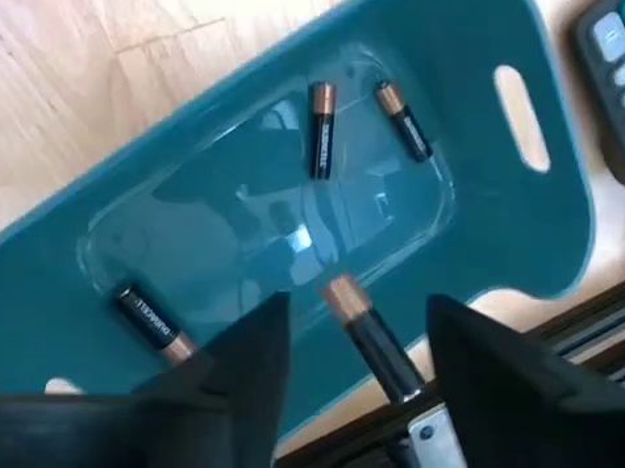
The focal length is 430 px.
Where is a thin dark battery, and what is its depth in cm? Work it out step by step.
Pixel: (394, 105)
Edges: (380, 83), (426, 159)
Size in pixels = √((426 − 380)² + (159 − 83)²) = 89 px
Physical size ≈ 4.5 cm
Distance = focal length × physical size / size in pixels = 430 × 4.5 / 89 = 21.7 cm
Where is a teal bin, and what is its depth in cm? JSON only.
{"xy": [198, 217], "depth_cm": 19.8}
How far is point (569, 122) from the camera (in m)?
0.150
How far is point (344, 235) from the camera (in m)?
0.223
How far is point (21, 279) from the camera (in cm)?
14.0
